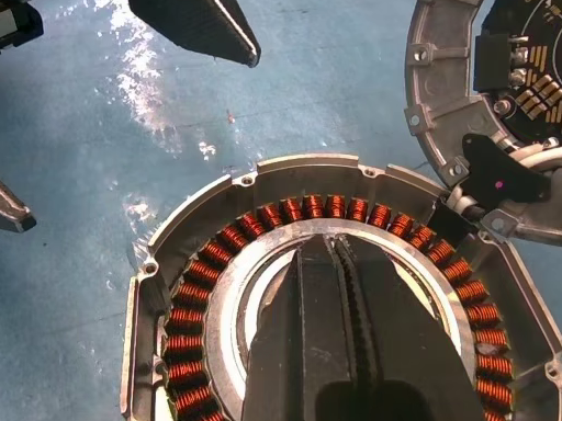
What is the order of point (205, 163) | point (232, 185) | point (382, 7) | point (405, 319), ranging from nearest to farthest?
point (405, 319)
point (232, 185)
point (205, 163)
point (382, 7)

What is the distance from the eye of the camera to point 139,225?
146 millimetres

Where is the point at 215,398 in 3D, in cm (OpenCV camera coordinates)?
(-1.4, 4.1, 9.4)

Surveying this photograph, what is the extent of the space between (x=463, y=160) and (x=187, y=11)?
9.2cm

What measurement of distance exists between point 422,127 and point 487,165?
2.0cm

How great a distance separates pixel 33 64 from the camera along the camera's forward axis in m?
0.193

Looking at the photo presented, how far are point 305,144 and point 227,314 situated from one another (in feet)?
0.291

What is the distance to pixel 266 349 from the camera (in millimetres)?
66

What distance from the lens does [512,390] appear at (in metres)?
0.099

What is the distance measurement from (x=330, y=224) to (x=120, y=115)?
0.109 meters

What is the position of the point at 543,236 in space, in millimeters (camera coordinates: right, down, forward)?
(65, 6, 106)

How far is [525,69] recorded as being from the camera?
0.350ft

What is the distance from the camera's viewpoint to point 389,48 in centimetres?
21.4

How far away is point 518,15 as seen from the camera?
105mm

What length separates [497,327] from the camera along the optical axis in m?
0.107

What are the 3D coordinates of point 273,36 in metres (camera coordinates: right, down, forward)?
(-0.003, -0.087, 0.215)

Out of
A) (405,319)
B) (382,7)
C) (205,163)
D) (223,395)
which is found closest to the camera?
(405,319)

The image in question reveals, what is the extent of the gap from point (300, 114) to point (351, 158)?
6.5 cm

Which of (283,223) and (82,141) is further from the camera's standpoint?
(82,141)

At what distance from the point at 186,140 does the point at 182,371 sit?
0.099 m

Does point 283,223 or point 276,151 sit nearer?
point 283,223

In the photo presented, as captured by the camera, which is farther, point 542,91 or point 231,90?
point 231,90

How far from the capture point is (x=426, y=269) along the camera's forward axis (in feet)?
0.367
